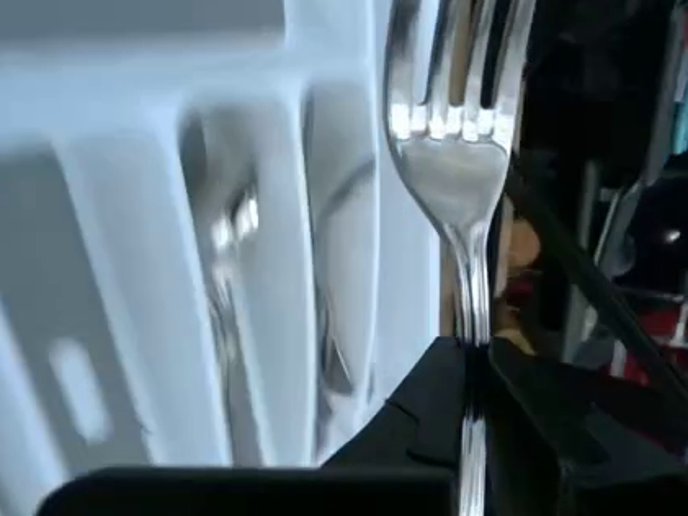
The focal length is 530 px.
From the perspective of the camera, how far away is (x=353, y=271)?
295 mm

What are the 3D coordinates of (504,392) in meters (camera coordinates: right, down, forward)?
(0.024, 0.020, 0.076)

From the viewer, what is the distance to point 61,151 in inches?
7.14

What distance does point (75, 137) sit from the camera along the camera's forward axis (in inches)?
7.04

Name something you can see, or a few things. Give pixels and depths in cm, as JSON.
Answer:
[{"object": "fork", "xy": [455, 152], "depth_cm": 10.0}]

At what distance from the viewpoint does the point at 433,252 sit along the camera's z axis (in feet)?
1.12

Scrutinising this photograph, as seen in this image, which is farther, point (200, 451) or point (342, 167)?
point (342, 167)

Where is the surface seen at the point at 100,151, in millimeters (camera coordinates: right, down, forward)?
(-76, -34, 177)

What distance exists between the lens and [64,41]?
6.96 inches

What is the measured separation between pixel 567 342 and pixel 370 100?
2.397 feet

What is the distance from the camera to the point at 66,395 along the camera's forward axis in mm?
200

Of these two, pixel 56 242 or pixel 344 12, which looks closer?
pixel 56 242

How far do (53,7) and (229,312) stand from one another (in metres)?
0.13

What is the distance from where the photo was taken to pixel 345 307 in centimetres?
30.6

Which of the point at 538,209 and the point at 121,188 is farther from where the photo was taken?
the point at 538,209

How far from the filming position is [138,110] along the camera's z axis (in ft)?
0.52

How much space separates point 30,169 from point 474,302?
148mm

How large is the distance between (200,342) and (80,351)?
0.142 feet
